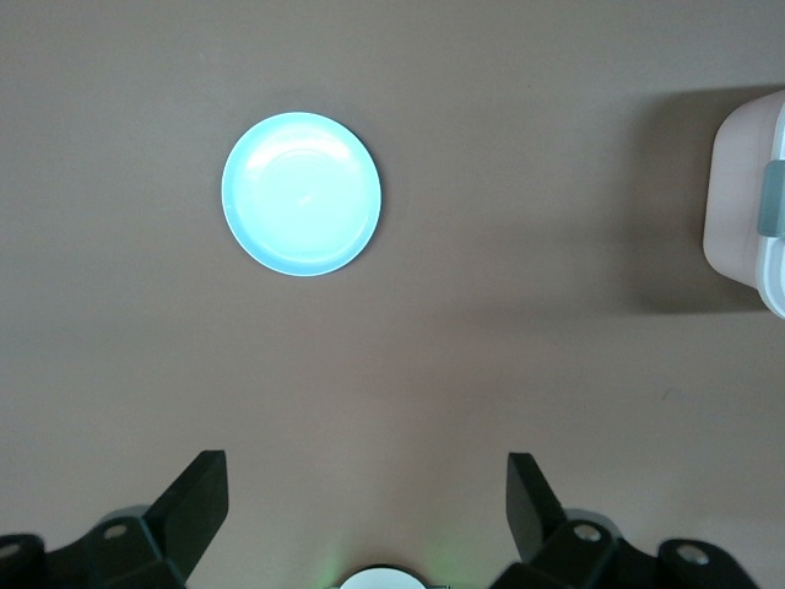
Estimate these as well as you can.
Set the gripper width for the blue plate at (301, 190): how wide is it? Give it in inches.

About 7.2 inches across.

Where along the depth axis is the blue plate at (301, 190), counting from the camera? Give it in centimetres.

The camera is 55.6 centimetres from the blue plate at (301, 190).

